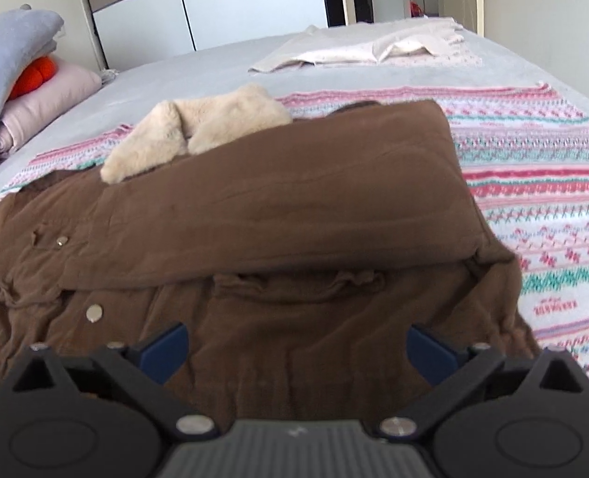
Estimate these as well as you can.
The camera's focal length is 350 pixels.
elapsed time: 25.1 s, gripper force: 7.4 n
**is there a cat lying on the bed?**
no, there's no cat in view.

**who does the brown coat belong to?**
can't tell from the photo

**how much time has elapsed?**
25.1 s

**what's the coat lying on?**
a bed with a patterned cover

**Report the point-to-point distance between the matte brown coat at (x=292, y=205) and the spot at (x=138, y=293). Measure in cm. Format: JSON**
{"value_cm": 14.1}

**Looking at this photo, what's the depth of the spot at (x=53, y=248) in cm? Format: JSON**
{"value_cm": 32.7}

